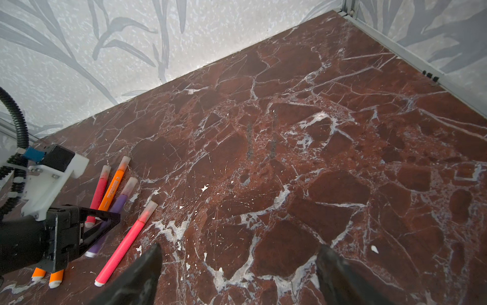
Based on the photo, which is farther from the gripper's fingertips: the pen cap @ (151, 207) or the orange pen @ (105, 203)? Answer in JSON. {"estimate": "orange pen"}
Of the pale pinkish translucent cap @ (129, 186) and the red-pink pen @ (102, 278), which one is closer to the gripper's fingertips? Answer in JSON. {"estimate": "red-pink pen"}
